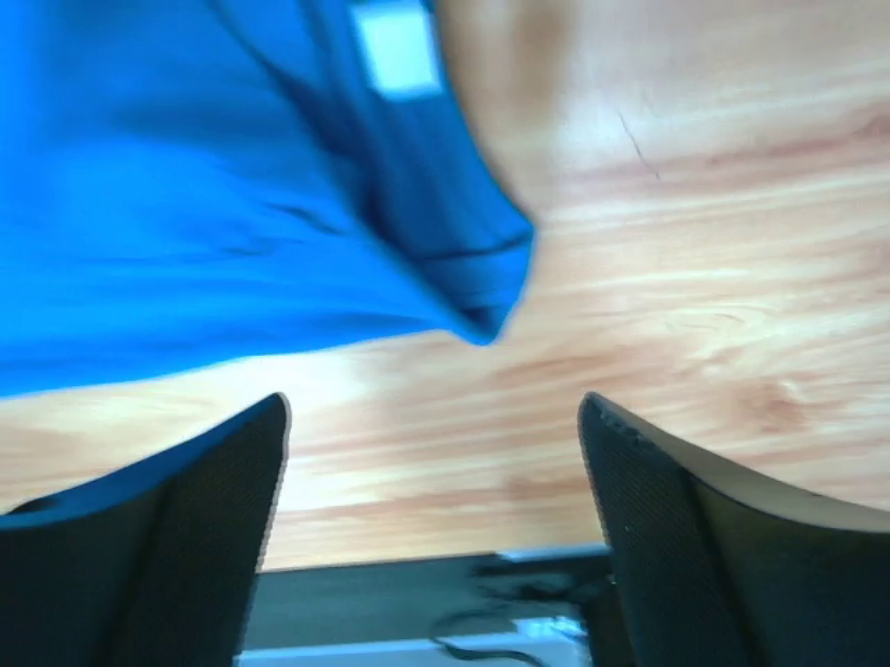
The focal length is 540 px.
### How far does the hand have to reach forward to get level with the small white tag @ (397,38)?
10.0 cm

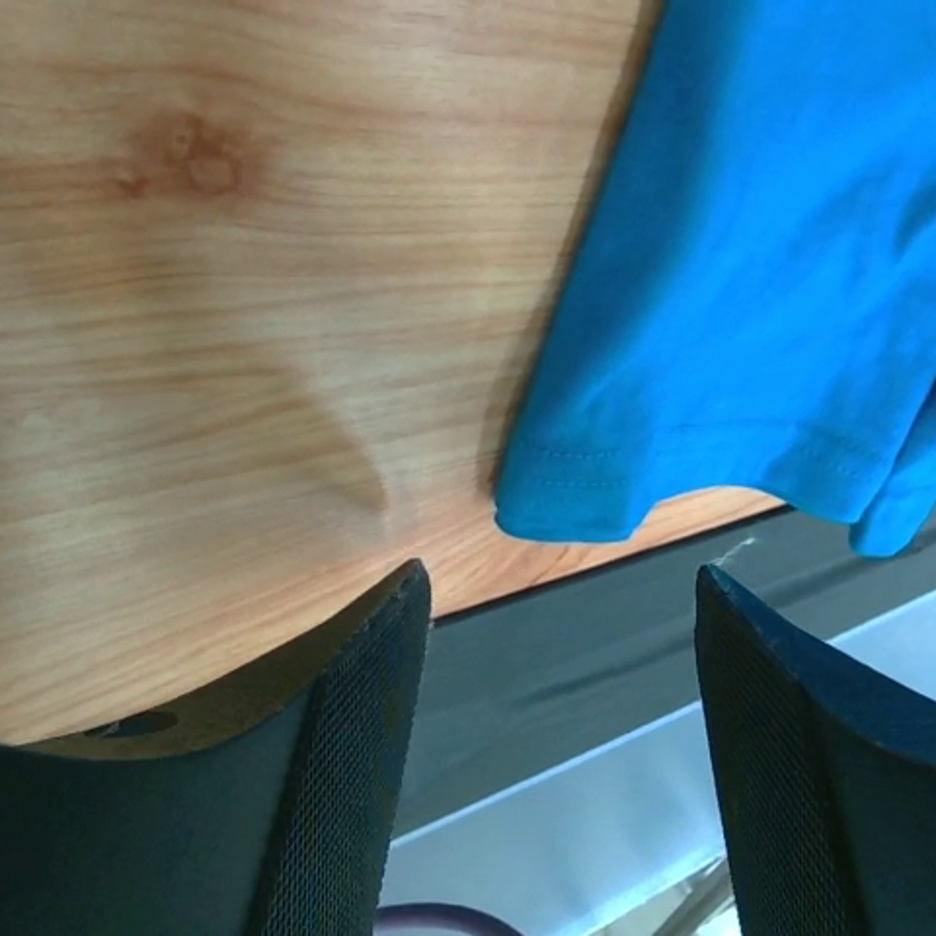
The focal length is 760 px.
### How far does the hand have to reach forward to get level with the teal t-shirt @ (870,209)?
5.6 cm

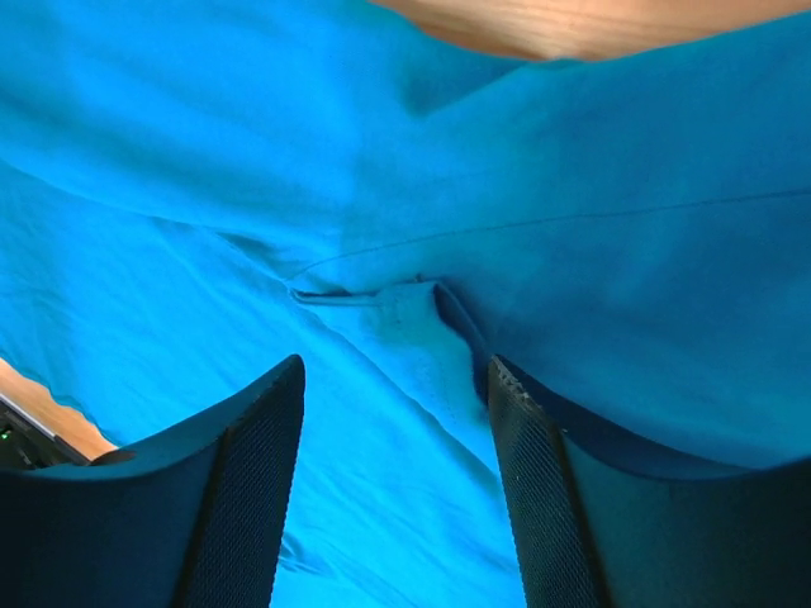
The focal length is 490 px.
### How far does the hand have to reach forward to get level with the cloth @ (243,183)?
6.4 cm

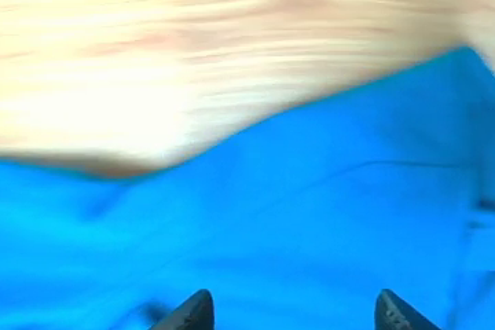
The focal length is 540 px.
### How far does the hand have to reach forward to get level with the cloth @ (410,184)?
6.7 cm

